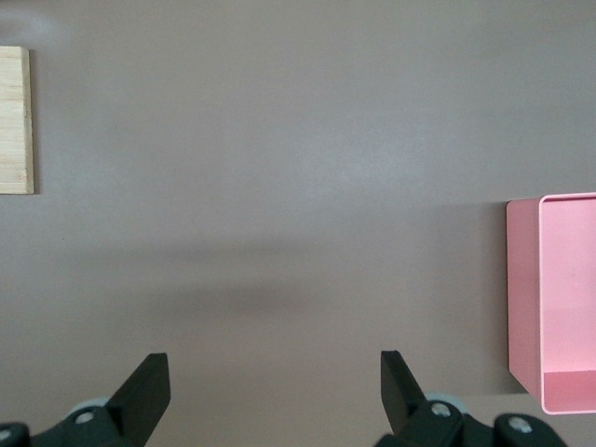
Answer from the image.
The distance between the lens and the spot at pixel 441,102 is 58.9 centimetres.
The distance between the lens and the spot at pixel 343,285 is 61.4 centimetres.
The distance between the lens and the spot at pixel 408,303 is 61.3 centimetres.
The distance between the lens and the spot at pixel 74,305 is 62.7 centimetres.
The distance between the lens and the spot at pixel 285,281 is 61.6 centimetres.
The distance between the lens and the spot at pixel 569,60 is 58.0 centimetres.
